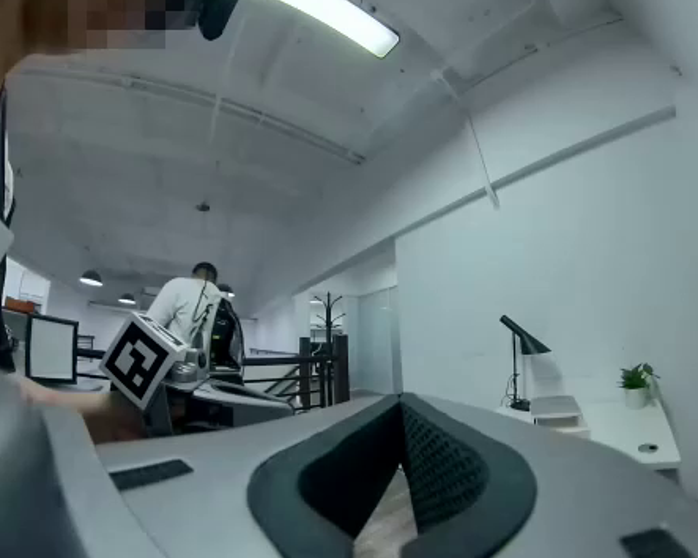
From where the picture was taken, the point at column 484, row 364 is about 50.5 in away.
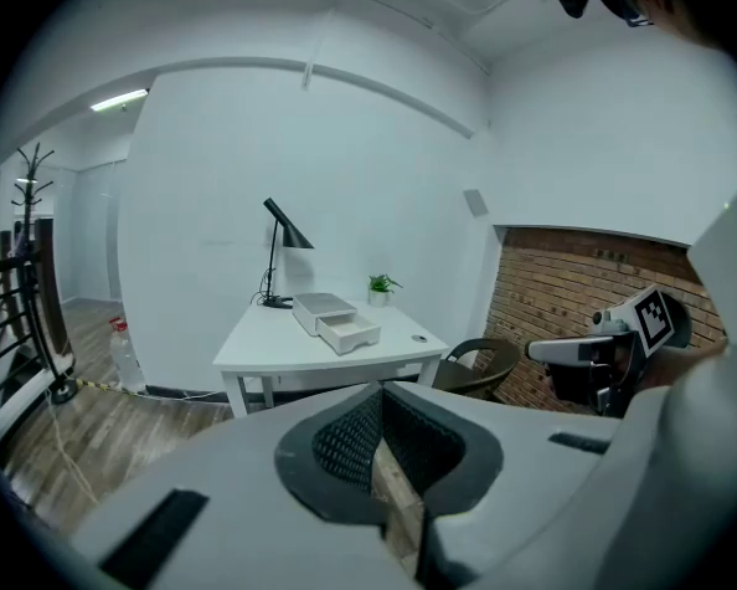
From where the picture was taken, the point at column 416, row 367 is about 60.0 in away.
